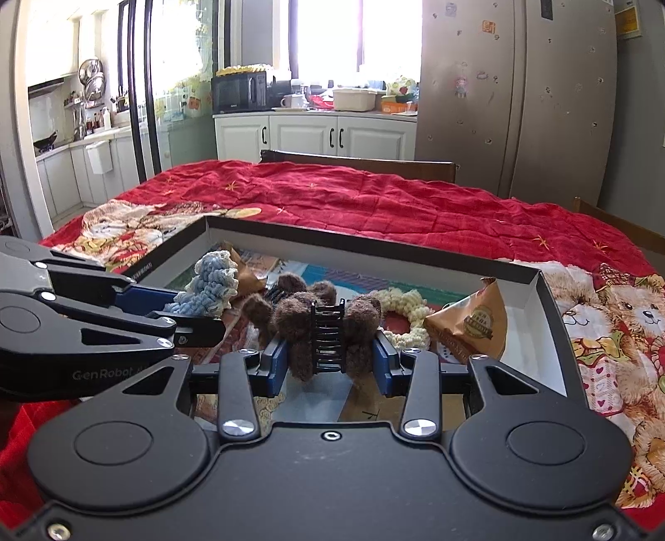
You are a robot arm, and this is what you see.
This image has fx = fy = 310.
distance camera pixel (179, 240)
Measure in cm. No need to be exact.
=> 27 centimetres
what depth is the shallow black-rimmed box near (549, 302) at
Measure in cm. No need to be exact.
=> 18 centimetres
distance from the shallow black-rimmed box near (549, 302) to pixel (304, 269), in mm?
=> 203 millimetres
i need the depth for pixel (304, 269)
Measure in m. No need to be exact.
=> 0.27 metres
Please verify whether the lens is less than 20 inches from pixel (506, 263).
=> yep
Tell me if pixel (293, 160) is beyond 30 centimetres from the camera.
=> yep
